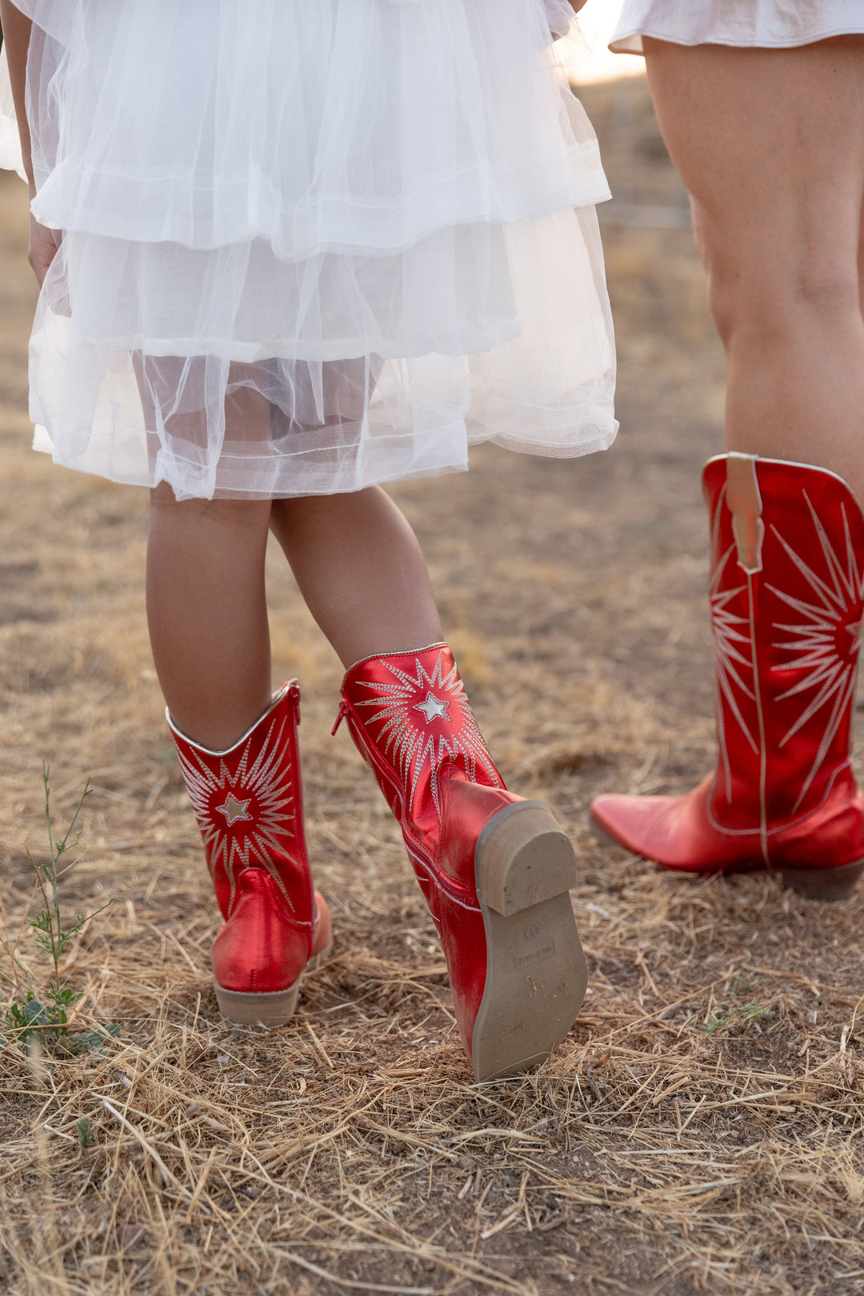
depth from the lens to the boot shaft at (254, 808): 1.251 m
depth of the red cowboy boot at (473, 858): 1.095 m
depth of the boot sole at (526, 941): 1.102 m
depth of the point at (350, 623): 1.195 m
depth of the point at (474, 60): 1.100 m
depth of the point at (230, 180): 1.049 m
